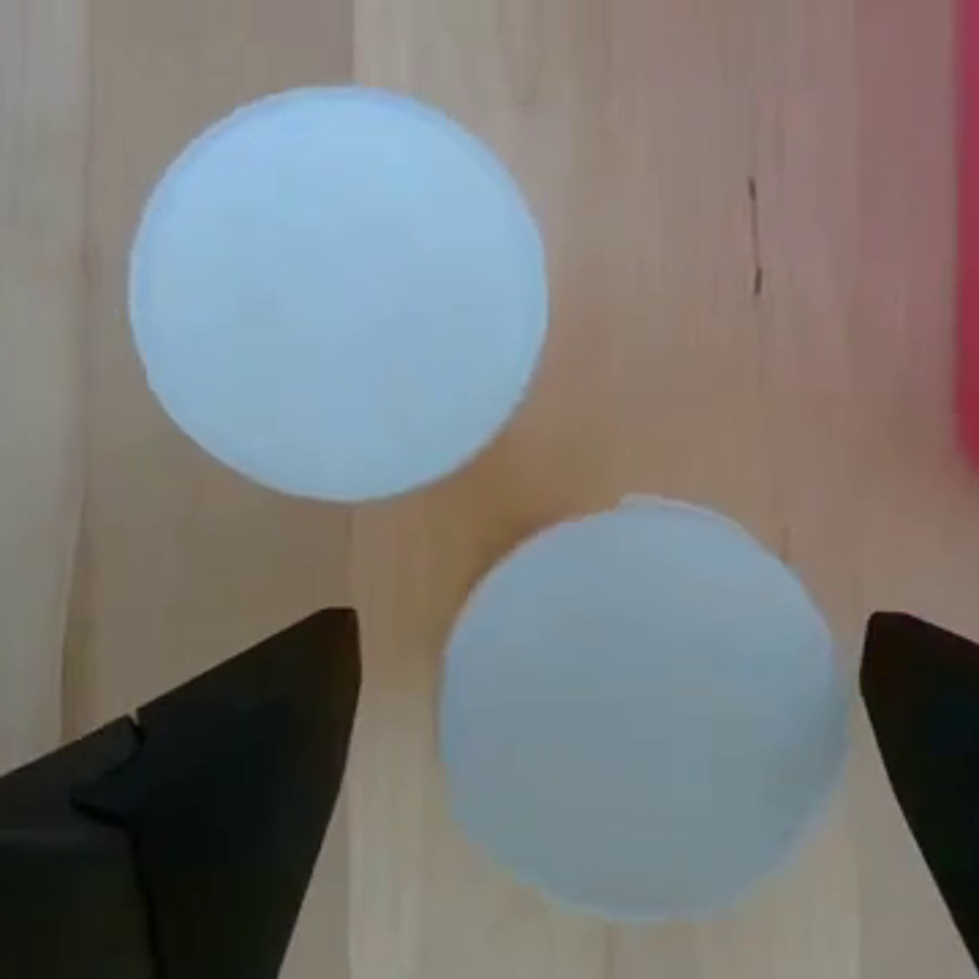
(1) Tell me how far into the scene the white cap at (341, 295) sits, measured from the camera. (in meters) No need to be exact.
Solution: I'd estimate 0.09 m.
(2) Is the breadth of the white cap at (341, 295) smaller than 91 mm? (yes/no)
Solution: yes
